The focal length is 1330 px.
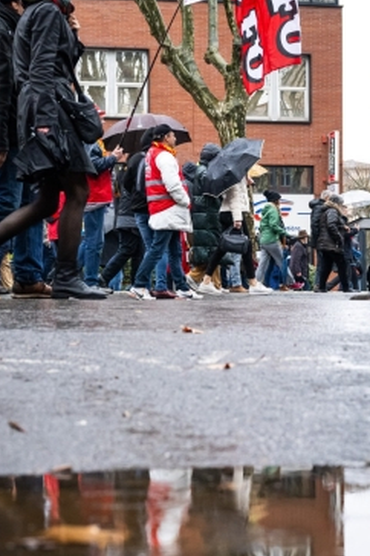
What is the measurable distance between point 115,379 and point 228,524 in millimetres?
1790

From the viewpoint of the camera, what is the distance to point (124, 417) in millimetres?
3052

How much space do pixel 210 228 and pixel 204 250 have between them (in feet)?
0.88

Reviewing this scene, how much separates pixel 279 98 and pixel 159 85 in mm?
3318

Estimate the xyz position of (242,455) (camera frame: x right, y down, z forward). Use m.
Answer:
(0.11, 0.35, 2.62)

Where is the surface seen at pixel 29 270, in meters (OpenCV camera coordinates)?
(-1.02, -0.05, 8.73)

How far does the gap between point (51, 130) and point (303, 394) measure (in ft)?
14.2

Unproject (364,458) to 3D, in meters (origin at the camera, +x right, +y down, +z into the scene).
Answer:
(0.35, 0.35, 2.59)

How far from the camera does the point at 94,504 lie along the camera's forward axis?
212 centimetres

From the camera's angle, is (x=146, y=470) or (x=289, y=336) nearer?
(x=146, y=470)

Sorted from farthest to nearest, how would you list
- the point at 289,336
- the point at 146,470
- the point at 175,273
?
the point at 175,273, the point at 289,336, the point at 146,470

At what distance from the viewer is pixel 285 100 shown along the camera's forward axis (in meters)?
36.2

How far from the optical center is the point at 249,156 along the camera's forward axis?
48.4ft

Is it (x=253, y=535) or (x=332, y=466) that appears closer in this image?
(x=253, y=535)

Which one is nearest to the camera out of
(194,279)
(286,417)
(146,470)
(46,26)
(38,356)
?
(146,470)

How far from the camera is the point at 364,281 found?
32.1m

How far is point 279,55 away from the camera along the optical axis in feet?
52.2

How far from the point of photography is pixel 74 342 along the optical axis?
481 centimetres

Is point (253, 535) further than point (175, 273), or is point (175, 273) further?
point (175, 273)

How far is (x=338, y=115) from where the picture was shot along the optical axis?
3611cm

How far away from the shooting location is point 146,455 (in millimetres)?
2593

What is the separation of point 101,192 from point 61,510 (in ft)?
33.2

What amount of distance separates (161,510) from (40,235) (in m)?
6.63
